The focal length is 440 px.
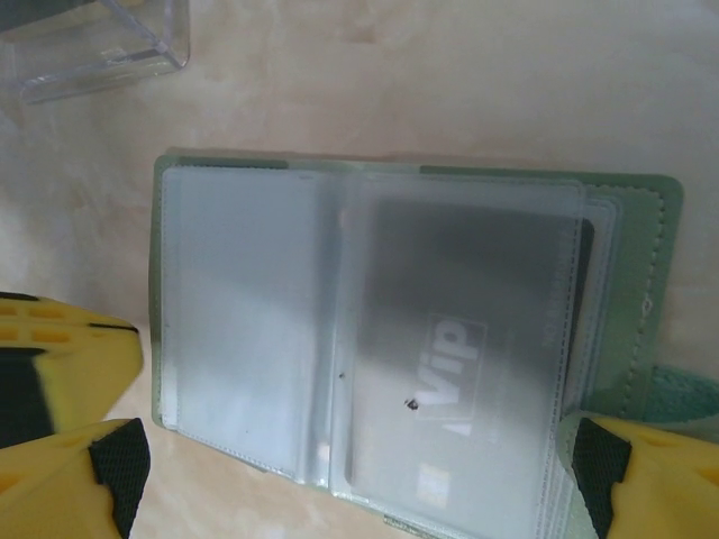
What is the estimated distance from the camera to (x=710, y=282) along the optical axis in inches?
3.65

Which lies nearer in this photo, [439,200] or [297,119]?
[439,200]

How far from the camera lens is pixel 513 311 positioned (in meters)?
0.11

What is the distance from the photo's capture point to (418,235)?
117 millimetres

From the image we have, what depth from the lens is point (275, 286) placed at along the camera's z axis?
13.8 cm

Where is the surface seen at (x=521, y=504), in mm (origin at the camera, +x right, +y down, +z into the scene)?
(41, 58, 110)

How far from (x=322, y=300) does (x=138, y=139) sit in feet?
0.34

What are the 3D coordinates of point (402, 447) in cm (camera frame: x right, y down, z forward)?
(1.2, 4.9, 12.4)

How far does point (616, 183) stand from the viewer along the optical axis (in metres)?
0.10

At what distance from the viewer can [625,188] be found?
0.10 m

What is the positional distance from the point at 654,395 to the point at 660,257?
3.1cm

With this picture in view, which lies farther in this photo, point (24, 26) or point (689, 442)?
point (24, 26)

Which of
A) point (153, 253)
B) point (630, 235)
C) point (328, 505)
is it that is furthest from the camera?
point (153, 253)

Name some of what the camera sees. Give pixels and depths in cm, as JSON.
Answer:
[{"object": "dark credit card", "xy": [472, 349], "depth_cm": 11.2}]

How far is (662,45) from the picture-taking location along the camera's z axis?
93 millimetres

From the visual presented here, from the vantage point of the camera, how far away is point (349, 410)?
0.13 meters

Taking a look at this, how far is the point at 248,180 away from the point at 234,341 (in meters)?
0.05

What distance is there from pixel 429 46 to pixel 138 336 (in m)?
0.13
